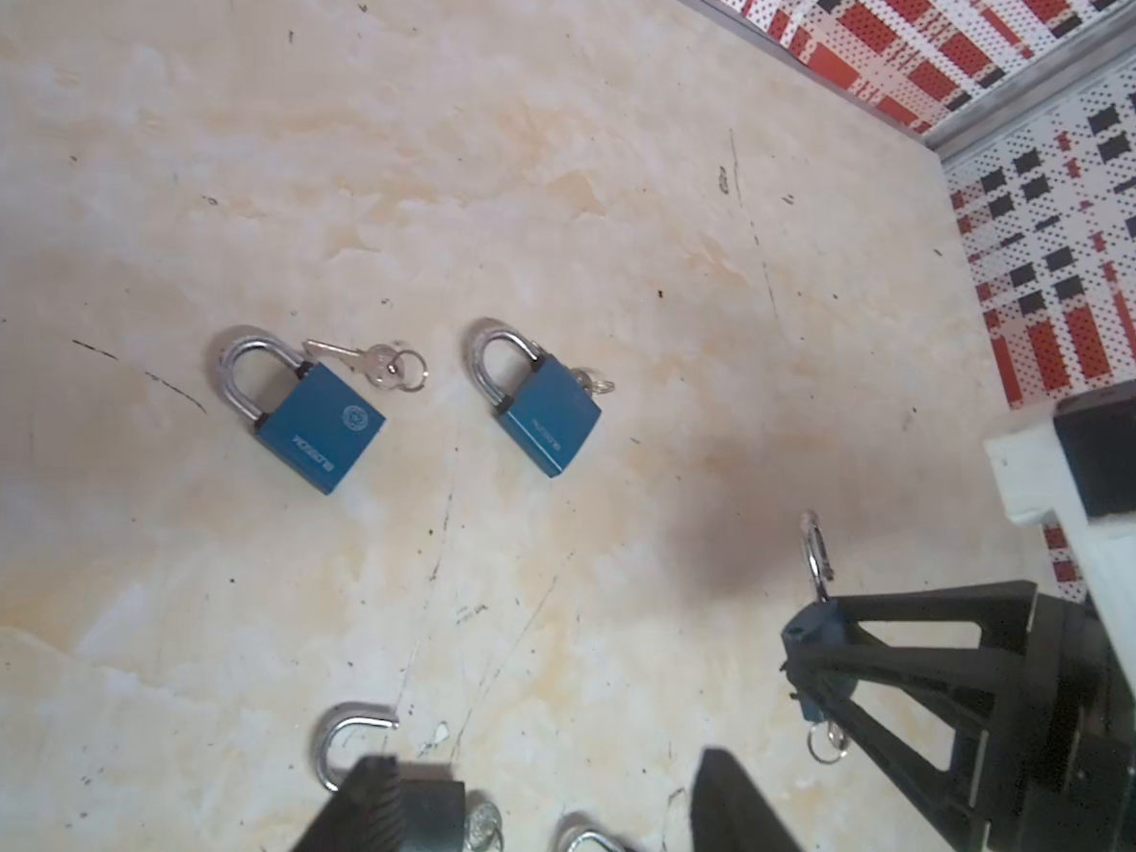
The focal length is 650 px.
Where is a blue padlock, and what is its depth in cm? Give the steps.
Position in the image: (546, 414)
Opposite edges: (469, 368), (588, 434)
Size in the image = sqrt((588 - 469)^2 + (434 - 368)^2) = 136 px
Real size: about 6.5 cm
Distance from the camera = focal length * real size / size in the image = 650 * 6.5 / 136 = 31.1 cm
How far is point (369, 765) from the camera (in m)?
0.086
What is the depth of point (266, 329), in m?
0.263
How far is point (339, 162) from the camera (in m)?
0.301
